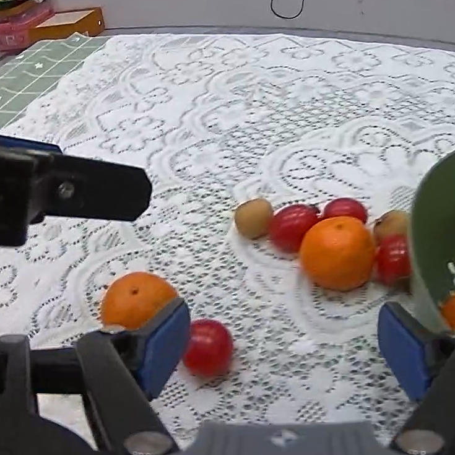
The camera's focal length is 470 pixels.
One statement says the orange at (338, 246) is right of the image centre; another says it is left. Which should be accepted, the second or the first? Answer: the first
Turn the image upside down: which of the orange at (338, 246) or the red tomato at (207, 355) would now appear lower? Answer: the orange
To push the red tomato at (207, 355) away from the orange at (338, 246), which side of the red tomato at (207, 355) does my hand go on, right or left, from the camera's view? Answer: right
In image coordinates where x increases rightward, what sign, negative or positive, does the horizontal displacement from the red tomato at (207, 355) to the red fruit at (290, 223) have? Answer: positive
